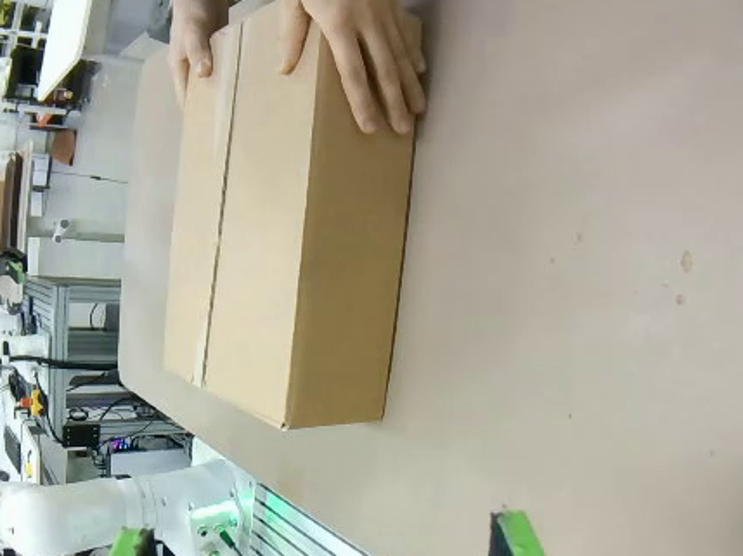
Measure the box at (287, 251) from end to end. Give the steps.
Actual size ≈ 30.8 cm
Endpoints: (269, 424), (310, 31)
Apparent size = √((310 - 269)² + (424 - 31)²) = 395 px
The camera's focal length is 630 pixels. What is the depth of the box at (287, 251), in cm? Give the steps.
Distance = focal length · actual size / apparent size = 630 · 30.8 / 395 = 49.1 cm
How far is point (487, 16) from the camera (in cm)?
42.1
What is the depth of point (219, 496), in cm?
101.0
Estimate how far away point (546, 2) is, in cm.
37.4
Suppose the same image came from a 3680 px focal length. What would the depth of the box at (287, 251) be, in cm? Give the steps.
Distance = focal length · actual size / apparent size = 3680 · 30.8 / 395 = 286.9 cm
